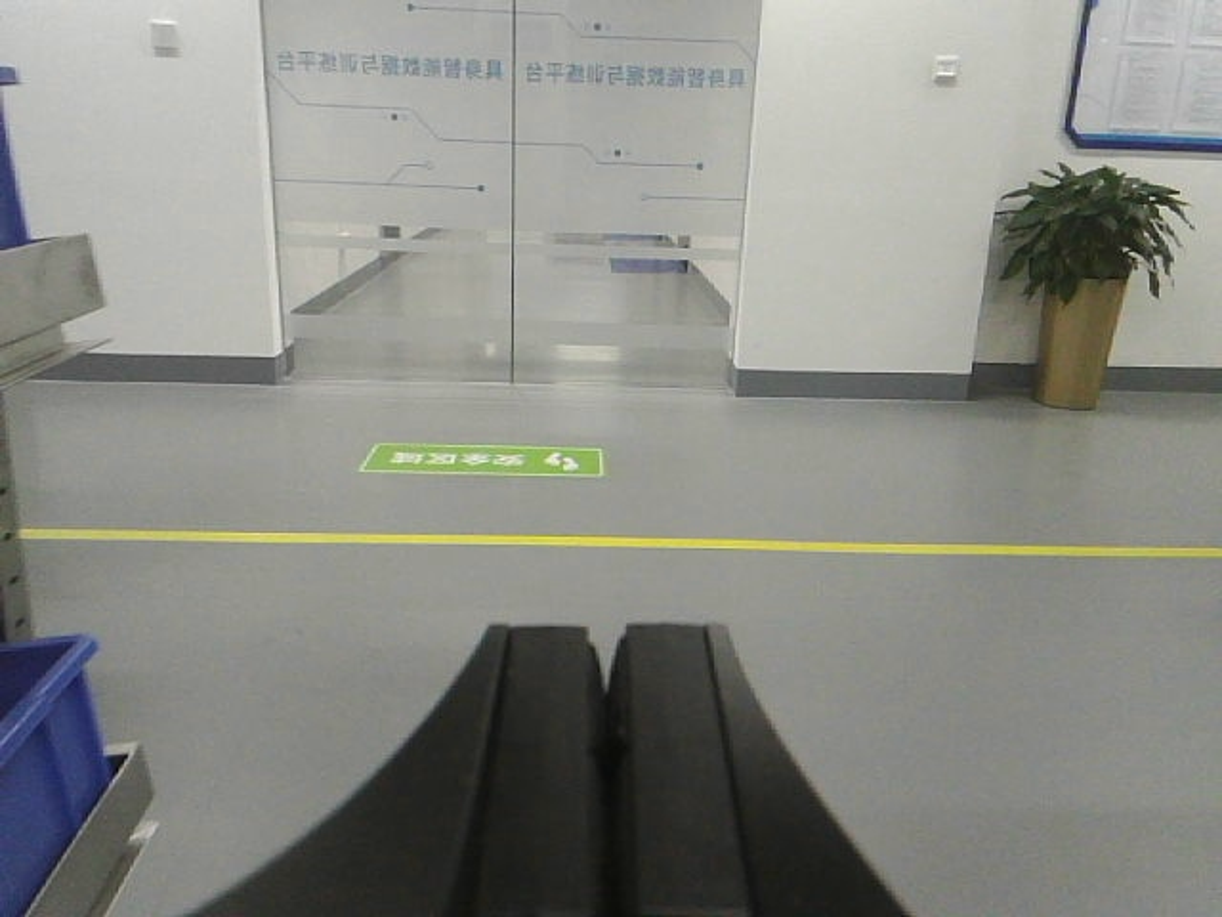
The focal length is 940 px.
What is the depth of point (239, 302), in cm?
369.9
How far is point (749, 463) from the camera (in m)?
3.047
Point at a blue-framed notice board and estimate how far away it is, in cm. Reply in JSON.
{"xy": [1148, 71], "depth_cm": 374.8}
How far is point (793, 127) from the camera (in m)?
3.589
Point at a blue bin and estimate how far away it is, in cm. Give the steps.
Location: (52, 759)
Edge pixels: (55, 639), (55, 866)
Size in pixels = 866 − 639 = 227 px
True size ≈ 21.7 cm
Depth = focal length × true size / size in pixels = 940 × 21.7 / 227 = 89.9 cm
